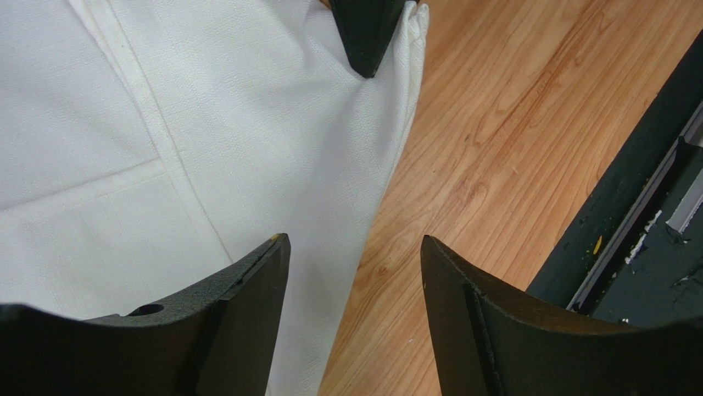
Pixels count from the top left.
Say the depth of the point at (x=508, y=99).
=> 21 cm
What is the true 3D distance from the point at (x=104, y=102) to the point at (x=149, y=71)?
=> 3 cm
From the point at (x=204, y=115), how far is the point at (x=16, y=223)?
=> 11 cm
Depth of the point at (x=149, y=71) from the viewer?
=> 20 cm
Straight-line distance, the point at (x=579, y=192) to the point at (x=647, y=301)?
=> 7 cm
